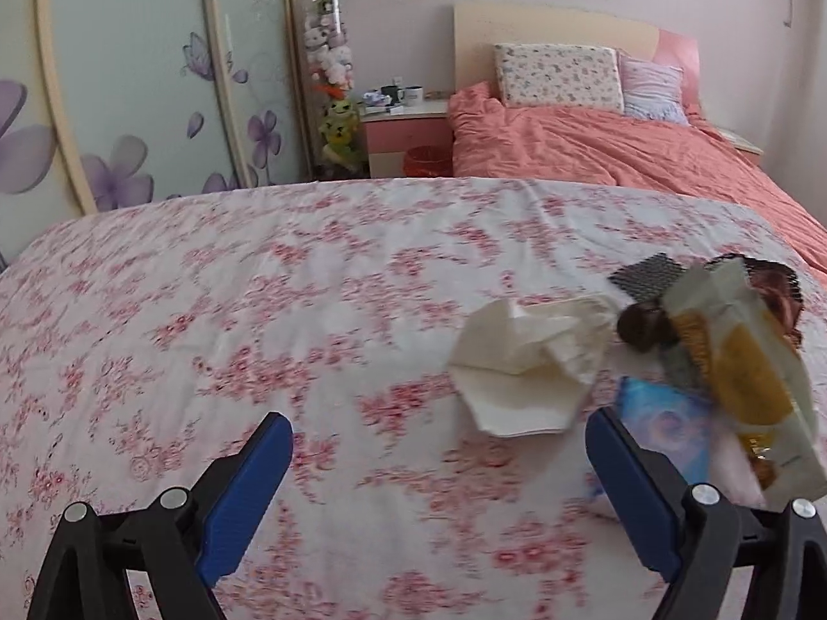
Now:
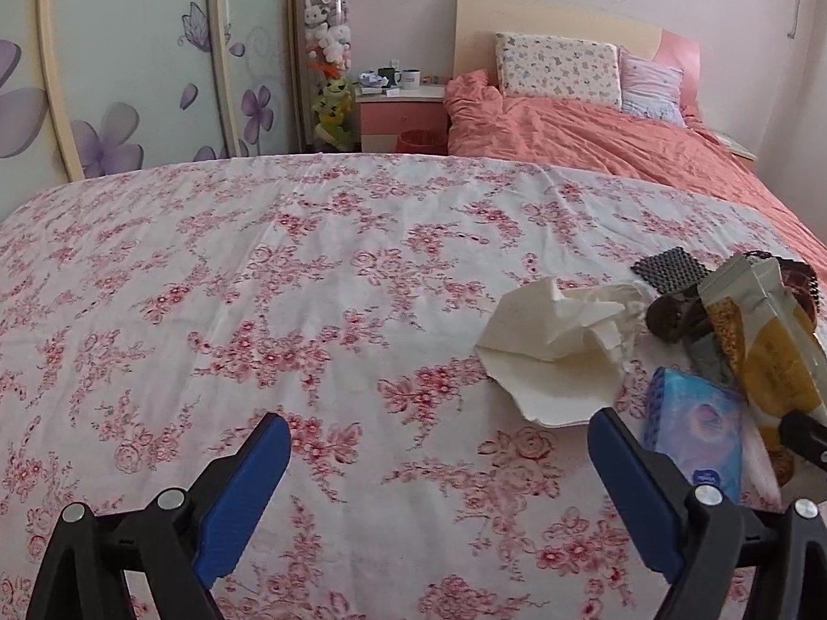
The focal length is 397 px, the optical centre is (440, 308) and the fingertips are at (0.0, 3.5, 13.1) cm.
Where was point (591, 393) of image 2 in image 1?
[553, 404]
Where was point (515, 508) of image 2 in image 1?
[474, 511]
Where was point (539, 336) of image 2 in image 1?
[499, 352]
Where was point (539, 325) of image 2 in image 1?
[499, 342]
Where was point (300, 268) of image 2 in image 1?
[292, 296]
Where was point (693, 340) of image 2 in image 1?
[667, 347]
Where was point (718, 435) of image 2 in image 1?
[680, 442]
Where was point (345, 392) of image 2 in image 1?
[327, 407]
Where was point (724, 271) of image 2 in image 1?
[685, 281]
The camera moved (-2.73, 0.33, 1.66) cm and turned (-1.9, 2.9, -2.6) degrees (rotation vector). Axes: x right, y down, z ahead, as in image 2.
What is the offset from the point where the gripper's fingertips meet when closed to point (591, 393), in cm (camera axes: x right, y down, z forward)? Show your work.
Match in image 1: (553, 404)
Lens distortion: too large to triangulate
Estimated depth ≈ 17.3 cm
Right of the camera ≈ 7.1 cm
Down from the camera ≈ 4.0 cm
Offset = (right, down, depth) - fingertips = (7.1, 4.0, 17.3) - (0.0, 3.5, 13.1) = (7.1, 0.5, 4.2) cm
If I closed now, would that point be between the fingertips? no
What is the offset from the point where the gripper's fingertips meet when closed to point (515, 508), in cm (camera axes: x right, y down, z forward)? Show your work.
Match in image 1: (474, 511)
Lens distortion: too large to triangulate
Estimated depth ≈ 14.3 cm
Right of the camera ≈ 3.0 cm
Down from the camera ≈ 8.1 cm
Offset = (right, down, depth) - fingertips = (3.0, 8.1, 14.3) - (0.0, 3.5, 13.1) = (3.0, 4.6, 1.2) cm
If I closed now, would that point be between the fingertips? no
